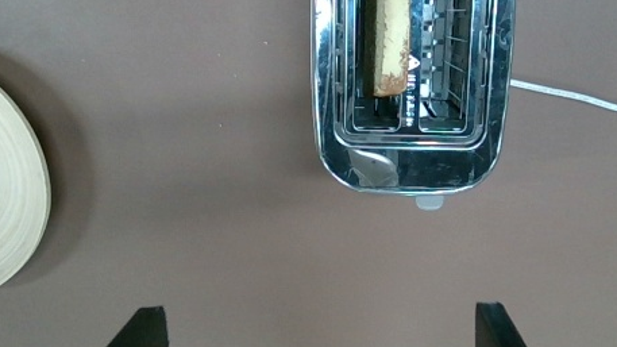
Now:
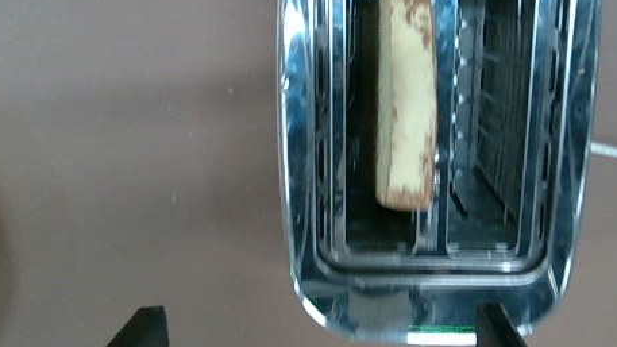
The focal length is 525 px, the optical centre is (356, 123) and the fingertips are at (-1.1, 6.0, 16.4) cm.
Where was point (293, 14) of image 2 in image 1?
out of view
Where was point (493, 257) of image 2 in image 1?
[450, 133]
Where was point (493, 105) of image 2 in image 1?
[459, 47]
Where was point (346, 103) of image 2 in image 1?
[355, 31]
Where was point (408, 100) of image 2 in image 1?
[393, 19]
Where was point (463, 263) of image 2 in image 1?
[431, 136]
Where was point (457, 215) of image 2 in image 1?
[429, 116]
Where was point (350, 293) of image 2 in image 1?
[356, 156]
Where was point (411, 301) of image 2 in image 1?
[396, 162]
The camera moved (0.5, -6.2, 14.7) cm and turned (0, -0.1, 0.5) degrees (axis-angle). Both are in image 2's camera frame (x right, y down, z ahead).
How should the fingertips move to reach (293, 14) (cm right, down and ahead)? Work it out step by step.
Match in image 1: out of view, so can't triangulate
Depth ≈ 24.4 cm
Right of the camera = (x − centre x) × depth ÷ focal length = (293 − 356) × 24.4 ÷ 525 = -2.9 cm
Down from the camera = (y − centre y) × depth ÷ focal length = (14 − 123) × 24.4 ÷ 525 = -5.1 cm
Offset = (right, down, depth) − fingertips = (-2.9, -5.1, 24.4) − (-1.1, 6.0, 16.4) = (-1.8, -11.1, 8.0) cm
Is that point where the fingertips would close? no
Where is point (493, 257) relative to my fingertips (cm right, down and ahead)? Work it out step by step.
Match in image 1: (450, 133)
Lens distortion: small
With the camera's turn undone = (450, 133) rotated by (0, 0.1, -0.5) degrees = (451, 132)
Disparity in y = 132 − 257 = -125 px
Pixels from centre = 132 − 123 = 9 px
Depth = (focal length × move down − pixels from centre × move ahead) ÷ disparity = (525 × (-6.2) − 9 × 14.7) ÷ (-125) = (-3255 − 132.3) ÷ (-125) = -3387.3 ÷ (-125) = 27.1 cm
Right of the camera = (x − centre x) × depth ÷ focal length = (493 − 356) × 27.1 ÷ 525 = 7.1 cm
Down from the camera = (y − centre y) × depth ÷ focal length = (257 − 123) × 27.1 ÷ 525 = 6.9 cm
Offset = (right, down, depth) − fingertips = (7.1, 6.9, 27.1) − (-1.1, 6.0, 16.4) = (8.2, 0.9, 10.7) cm
Is that point where the fingertips would close? no
